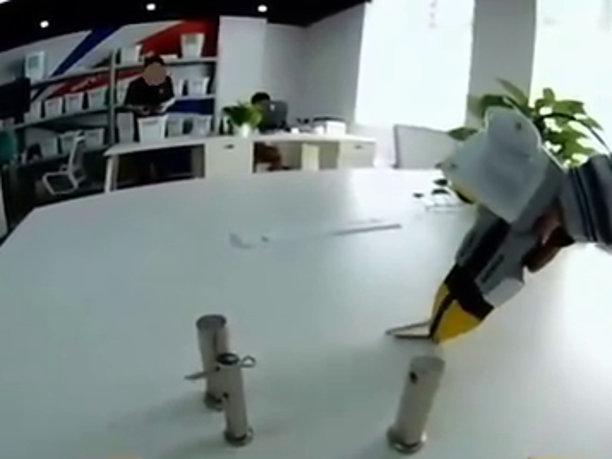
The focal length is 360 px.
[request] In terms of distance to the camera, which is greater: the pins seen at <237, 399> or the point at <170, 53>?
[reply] the point at <170, 53>
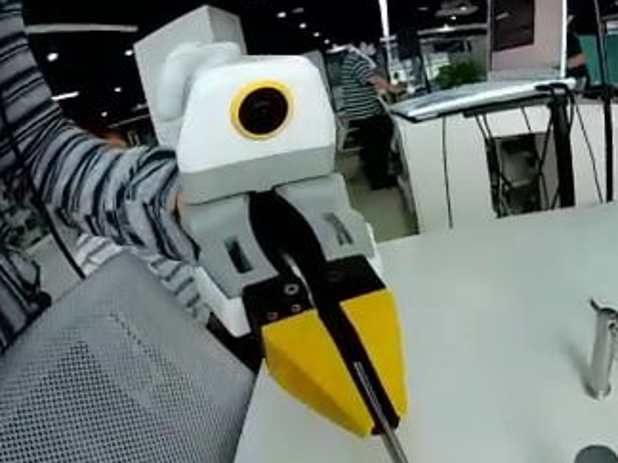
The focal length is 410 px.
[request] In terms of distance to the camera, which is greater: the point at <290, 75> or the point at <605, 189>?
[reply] the point at <605, 189>
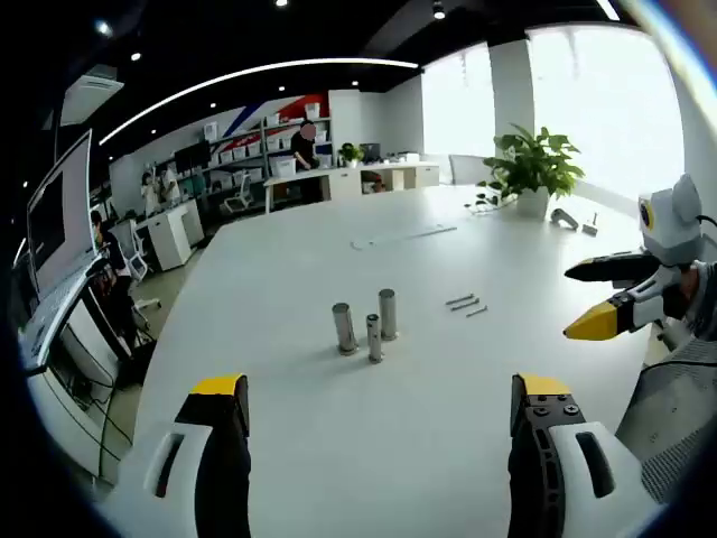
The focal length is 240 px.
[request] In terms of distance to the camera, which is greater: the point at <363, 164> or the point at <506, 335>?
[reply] the point at <363, 164>
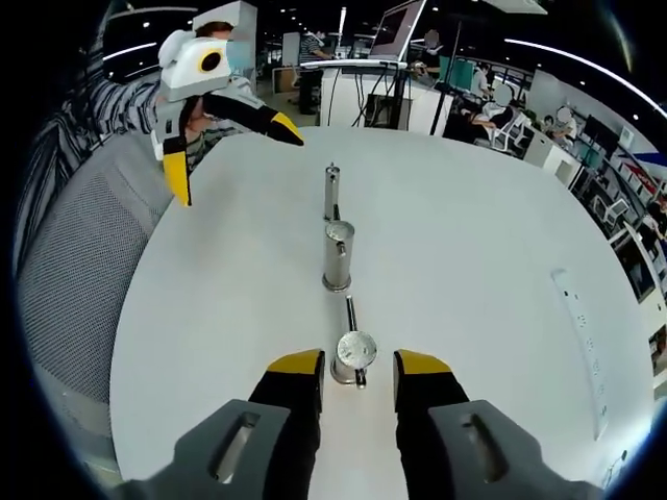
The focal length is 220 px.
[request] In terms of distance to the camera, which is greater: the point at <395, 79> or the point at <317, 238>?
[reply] the point at <395, 79>
